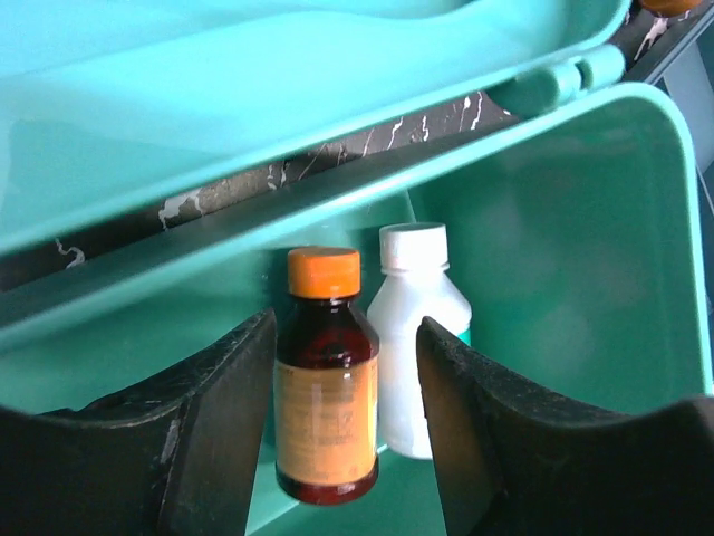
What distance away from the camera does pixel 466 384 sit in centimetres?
8.9

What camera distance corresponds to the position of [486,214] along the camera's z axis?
0.533 ft

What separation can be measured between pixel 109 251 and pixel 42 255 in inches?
0.86

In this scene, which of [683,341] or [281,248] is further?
[281,248]

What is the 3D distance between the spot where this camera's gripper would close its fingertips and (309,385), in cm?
2.8

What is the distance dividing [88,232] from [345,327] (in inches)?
4.00

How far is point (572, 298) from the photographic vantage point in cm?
14.1

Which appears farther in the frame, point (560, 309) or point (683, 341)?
point (560, 309)

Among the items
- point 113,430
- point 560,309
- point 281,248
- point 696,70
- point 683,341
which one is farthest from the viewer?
point 696,70

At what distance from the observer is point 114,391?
17.3 cm

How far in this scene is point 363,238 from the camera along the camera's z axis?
0.204 m

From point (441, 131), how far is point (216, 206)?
0.381ft

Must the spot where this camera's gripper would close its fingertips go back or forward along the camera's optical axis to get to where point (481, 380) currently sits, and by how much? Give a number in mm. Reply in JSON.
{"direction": "back", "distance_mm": 59}

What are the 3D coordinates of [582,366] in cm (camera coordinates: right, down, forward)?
(8.0, 3.3, 14.8)

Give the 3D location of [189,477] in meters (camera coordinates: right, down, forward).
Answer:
(-0.028, 0.036, 0.076)

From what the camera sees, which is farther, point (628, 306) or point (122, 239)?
point (122, 239)

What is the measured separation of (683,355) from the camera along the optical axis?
0.383 ft

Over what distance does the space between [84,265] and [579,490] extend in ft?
0.547

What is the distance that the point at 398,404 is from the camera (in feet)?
0.585

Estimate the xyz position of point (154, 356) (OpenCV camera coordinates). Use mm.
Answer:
(-79, 35, 177)

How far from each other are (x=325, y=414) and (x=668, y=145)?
5.16 inches

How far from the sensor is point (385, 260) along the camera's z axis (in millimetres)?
178

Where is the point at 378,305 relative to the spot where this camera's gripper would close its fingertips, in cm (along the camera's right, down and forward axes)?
(1.4, -0.5, 3.0)

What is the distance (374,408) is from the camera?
0.172 m

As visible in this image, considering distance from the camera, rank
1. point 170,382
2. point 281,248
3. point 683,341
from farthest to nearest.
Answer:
point 281,248, point 683,341, point 170,382

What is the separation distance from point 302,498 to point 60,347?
0.353 ft

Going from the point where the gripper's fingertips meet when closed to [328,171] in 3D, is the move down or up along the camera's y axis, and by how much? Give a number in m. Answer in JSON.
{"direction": "up", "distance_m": 0.063}
